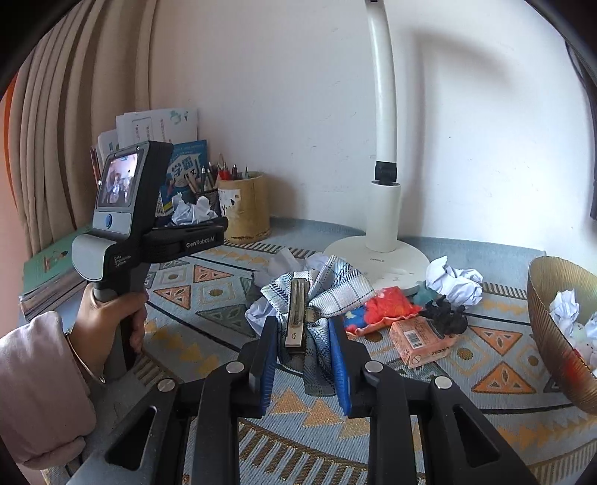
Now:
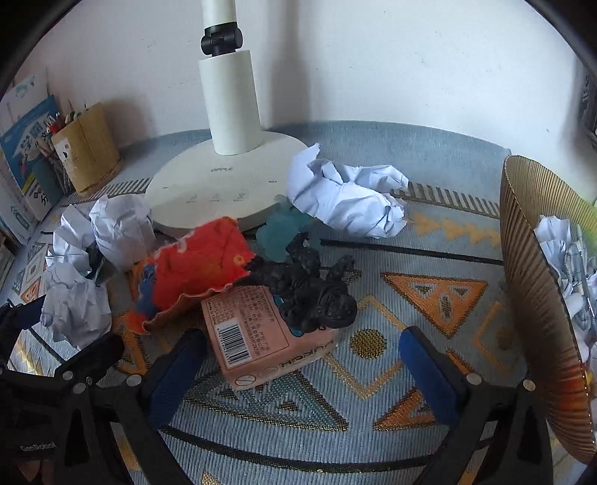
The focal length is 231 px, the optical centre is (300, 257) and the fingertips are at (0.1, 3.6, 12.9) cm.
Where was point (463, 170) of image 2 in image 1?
[512, 271]
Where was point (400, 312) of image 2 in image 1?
[478, 342]
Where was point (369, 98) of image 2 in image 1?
[458, 223]
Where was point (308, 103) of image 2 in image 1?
[421, 224]
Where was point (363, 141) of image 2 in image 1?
[452, 253]
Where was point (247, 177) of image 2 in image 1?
[396, 268]
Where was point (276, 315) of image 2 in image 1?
[431, 331]
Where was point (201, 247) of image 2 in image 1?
[391, 297]
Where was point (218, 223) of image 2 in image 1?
[396, 288]
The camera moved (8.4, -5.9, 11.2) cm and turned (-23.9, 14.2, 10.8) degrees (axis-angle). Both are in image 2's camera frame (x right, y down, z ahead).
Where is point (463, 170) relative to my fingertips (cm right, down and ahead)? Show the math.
Match in image 1: (512, 271)
Lens distortion: too large to triangulate
Depth by eye ≈ 20.0 cm
Right of the camera ≈ 18.5 cm
Down from the camera ≈ -9.8 cm
Offset = (right, down, depth) - fingertips = (18.5, -9.8, 20.0) - (0.1, 3.6, 12.9) = (18.4, -13.4, 7.1) cm
Between the fingers? no
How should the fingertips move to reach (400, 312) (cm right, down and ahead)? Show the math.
Match in image 1: (478, 342)
Lens distortion: too large to triangulate
Depth by eye ≈ 11.6 cm
Right of the camera ≈ 5.5 cm
Down from the camera ≈ 3.1 cm
Offset = (right, down, depth) - fingertips = (5.5, 3.1, 11.6) - (0.1, 3.6, 12.9) = (5.4, -0.5, -1.3) cm
Between the fingers? no
